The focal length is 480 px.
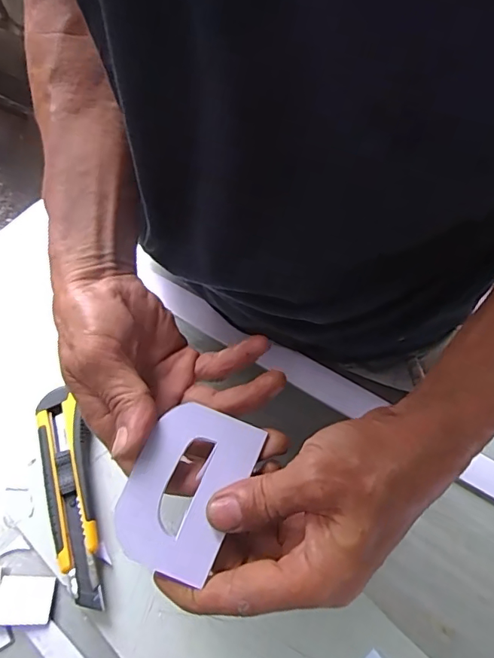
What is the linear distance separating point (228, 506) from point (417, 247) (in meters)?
0.165

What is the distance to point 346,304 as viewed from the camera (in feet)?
0.955

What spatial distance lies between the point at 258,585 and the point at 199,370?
12.8 centimetres

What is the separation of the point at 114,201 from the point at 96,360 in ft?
0.382

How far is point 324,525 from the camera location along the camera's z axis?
0.711ft

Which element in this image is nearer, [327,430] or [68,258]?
[327,430]

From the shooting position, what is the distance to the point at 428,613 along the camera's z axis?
0.330 meters

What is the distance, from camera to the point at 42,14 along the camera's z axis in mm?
312

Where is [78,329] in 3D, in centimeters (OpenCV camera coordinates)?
(-9.3, 0.0, 26.5)

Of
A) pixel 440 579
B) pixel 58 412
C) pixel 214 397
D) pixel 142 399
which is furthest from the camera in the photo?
pixel 58 412

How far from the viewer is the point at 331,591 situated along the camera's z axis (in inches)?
8.16

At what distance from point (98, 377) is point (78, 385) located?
16 millimetres

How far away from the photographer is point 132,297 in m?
0.300

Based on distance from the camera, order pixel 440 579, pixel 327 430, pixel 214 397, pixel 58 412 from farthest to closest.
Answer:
pixel 58 412, pixel 440 579, pixel 214 397, pixel 327 430

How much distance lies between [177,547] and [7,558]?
0.187 metres

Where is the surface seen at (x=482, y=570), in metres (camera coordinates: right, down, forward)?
(0.168, 0.173, 0.344)

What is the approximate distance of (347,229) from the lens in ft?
0.855

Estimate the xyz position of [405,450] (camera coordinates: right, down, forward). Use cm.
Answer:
(7.1, 5.4, 21.5)

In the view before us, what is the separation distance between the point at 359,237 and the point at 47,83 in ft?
0.741

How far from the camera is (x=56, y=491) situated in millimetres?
352

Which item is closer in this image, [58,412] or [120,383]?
[120,383]

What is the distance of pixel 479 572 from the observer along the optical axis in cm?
34.3
